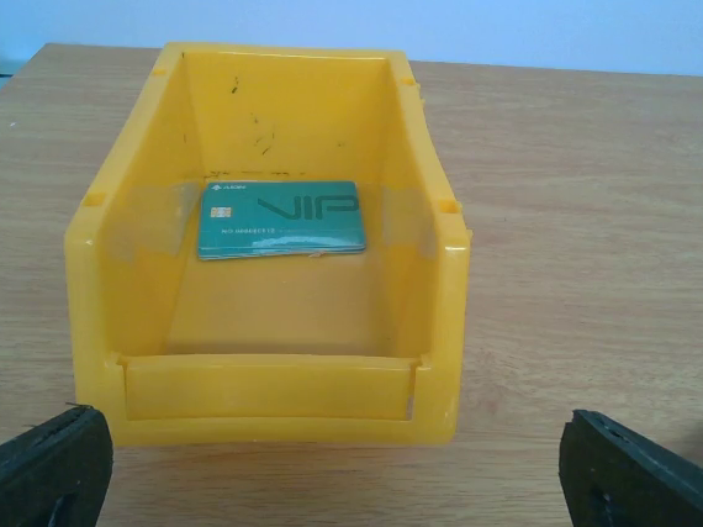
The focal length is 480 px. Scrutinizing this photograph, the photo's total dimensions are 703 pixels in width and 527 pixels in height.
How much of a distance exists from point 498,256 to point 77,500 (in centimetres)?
22.3

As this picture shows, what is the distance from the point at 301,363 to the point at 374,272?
9.9 cm

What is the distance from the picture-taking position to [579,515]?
88 mm

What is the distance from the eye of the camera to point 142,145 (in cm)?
17.6

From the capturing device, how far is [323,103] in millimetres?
251

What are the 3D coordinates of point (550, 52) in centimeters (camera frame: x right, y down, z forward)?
(17.3, -18.3, 42.5)

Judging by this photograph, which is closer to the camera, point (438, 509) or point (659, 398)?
point (438, 509)

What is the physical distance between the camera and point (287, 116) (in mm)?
255

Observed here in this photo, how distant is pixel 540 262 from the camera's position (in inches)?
10.18

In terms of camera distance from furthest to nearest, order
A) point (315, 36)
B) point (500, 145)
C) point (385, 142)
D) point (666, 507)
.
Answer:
1. point (315, 36)
2. point (500, 145)
3. point (385, 142)
4. point (666, 507)

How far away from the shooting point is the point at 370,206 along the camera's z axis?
26.8 cm

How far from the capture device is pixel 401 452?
0.181 m

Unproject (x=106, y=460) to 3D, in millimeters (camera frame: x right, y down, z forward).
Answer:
(-48, 39, 92)

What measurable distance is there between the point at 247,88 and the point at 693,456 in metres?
0.253

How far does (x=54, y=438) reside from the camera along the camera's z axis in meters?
0.076

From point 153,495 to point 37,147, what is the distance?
0.795 feet

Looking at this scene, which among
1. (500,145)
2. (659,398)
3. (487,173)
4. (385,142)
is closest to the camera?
(659,398)

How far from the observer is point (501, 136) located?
1.134ft

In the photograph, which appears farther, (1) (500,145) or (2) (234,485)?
(1) (500,145)

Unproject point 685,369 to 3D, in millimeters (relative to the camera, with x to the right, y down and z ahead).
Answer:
(148, 47, 218)

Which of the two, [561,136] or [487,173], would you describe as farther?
[561,136]

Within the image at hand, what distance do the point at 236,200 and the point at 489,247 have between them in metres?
0.140

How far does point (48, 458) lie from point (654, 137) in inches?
16.27
